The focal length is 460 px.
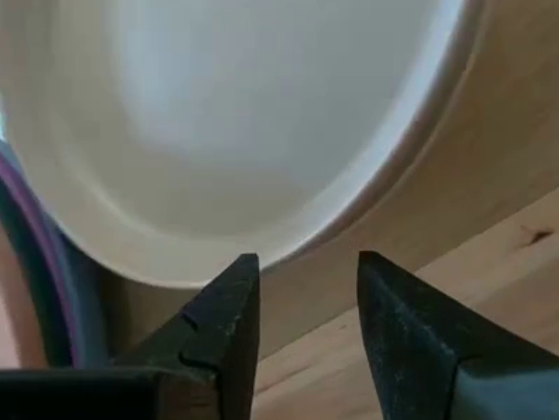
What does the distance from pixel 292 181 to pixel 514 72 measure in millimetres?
69

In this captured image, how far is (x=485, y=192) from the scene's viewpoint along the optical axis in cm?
13.2

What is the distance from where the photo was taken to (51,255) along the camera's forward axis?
171 mm

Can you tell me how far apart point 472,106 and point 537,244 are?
0.162m

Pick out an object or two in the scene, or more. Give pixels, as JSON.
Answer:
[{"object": "cream plate", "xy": [231, 82]}]

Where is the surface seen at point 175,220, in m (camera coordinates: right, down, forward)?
(-0.037, 0.004, 0.161)

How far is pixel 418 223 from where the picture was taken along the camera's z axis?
143mm

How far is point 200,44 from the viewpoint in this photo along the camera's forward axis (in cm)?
15.9

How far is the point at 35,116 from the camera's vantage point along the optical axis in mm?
177

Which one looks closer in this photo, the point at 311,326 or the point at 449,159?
the point at 449,159

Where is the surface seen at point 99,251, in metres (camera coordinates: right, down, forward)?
(-0.063, 0.014, 0.159)

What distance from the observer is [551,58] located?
0.121 metres

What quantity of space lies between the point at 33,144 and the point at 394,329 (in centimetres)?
15.6

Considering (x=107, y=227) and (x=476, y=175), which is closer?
(x=476, y=175)

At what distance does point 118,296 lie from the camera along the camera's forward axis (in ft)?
0.665

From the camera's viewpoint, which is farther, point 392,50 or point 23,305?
point 23,305

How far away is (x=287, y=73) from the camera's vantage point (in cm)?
14.1
